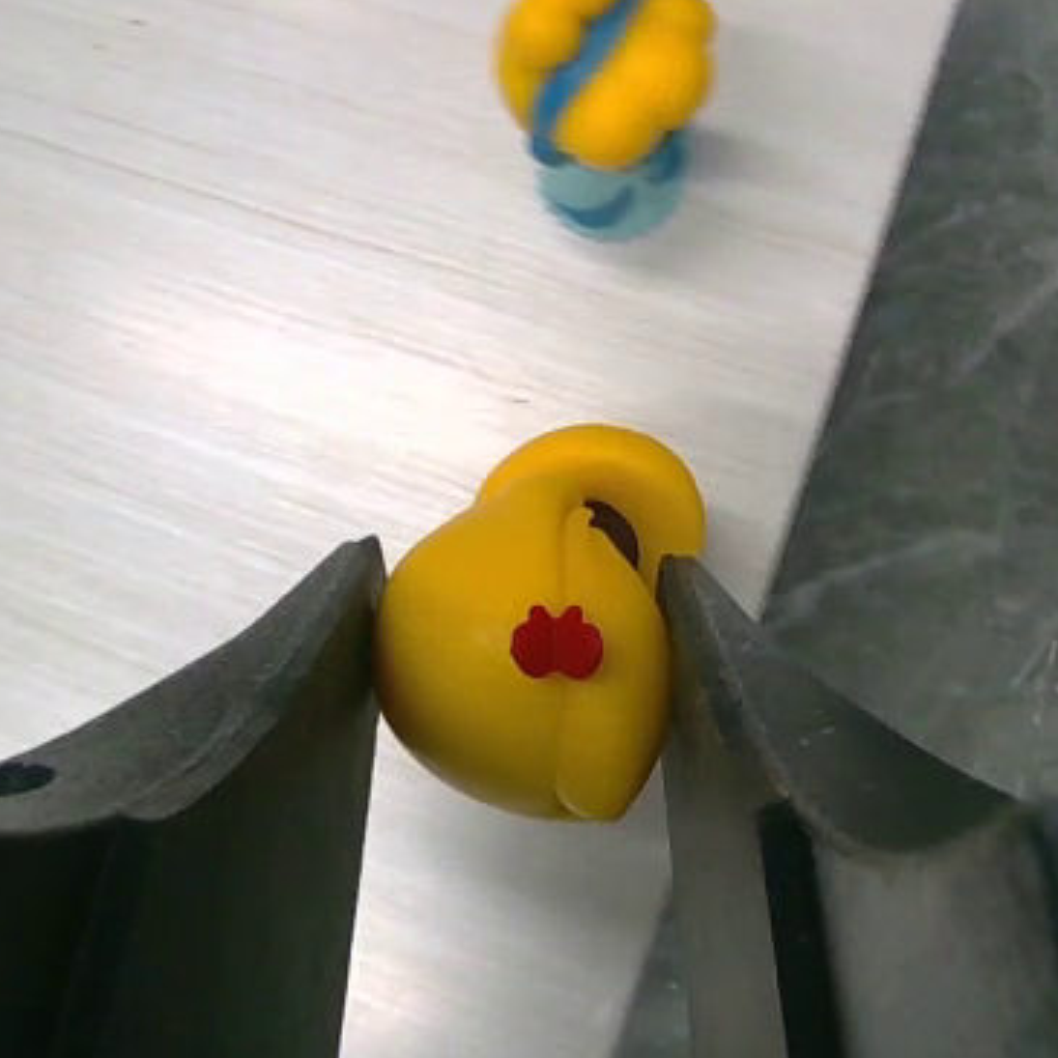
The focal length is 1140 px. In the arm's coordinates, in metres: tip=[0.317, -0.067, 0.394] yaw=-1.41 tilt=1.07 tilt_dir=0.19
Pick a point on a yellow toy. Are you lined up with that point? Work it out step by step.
Yellow toy: pixel (517, 633)
Spot straight below the gripper: (530, 574)
Error right in the picture: about 0.001 m
Error up in the picture: about -0.008 m
Picture right, in the arm's axes = (cos(yaw), sin(yaw)) = (cos(-1.41), sin(-1.41)) = (0.160, -0.987)
Picture up, in the arm's axes = (-sin(yaw), cos(yaw)) = (0.987, 0.160)
Move = error right * picture right + error up * picture up = 0.001 * (0.160, -0.987) + (-0.008) * (0.987, 0.160) = (-0.008, -0.002) m
New position = tip + move = (0.317, -0.067) + (-0.008, -0.002) = (0.309, -0.069) m
Length of the move = sqrt((-0.008)^2 + (-0.002)^2) = 0.008 m
Lined up (within 0.02 m)? 0.008 < 0.02, so yes
